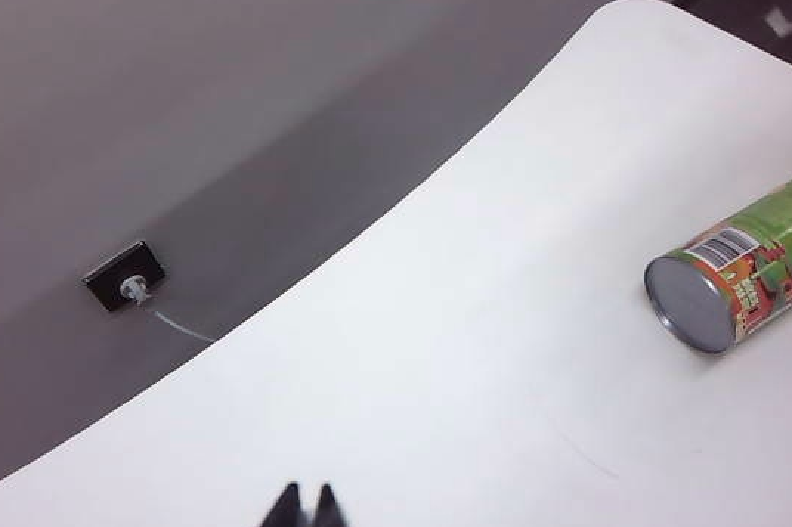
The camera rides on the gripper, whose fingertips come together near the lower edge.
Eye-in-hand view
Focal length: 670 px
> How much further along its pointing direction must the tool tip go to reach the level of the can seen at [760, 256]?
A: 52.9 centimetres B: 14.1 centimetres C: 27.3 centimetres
C
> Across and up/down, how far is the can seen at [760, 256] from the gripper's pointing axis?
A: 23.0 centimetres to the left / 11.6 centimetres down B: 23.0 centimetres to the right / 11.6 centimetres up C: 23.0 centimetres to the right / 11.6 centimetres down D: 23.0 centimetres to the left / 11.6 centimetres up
C
